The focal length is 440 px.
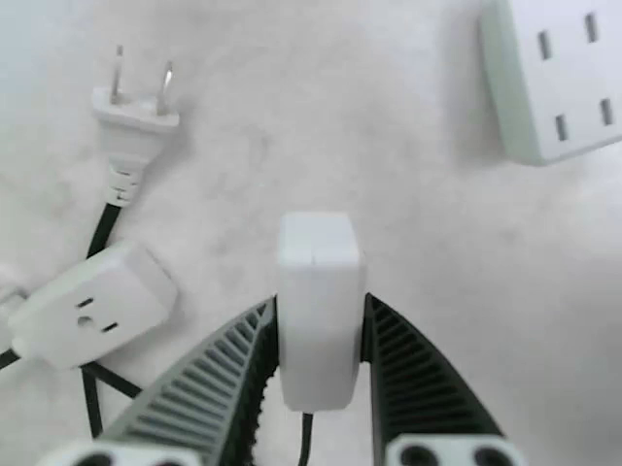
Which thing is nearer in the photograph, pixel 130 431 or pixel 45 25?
pixel 130 431

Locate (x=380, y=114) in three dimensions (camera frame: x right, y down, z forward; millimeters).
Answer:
(23, -33, 127)

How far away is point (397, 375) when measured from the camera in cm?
9.9

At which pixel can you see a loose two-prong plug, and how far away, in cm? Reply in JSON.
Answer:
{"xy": [137, 116], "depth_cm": 12.8}

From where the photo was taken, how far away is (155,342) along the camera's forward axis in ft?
0.54

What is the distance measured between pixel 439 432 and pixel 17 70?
14.0 centimetres

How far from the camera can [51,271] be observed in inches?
5.96

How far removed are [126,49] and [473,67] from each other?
9.5 centimetres

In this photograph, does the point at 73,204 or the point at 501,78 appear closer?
the point at 501,78

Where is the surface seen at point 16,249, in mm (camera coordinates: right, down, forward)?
(-95, 7, 148)

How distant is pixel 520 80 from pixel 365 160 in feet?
0.15

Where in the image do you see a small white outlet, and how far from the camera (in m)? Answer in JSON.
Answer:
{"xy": [92, 306], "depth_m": 0.134}

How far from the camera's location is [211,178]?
0.14m

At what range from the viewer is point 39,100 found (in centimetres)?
12.7

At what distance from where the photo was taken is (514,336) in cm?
16.0

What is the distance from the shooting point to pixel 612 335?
0.525 ft

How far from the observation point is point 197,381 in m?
0.10

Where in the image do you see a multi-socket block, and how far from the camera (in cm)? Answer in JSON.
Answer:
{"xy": [559, 73], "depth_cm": 11.2}

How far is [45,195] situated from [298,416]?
0.12 metres

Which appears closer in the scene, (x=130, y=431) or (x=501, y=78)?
(x=130, y=431)
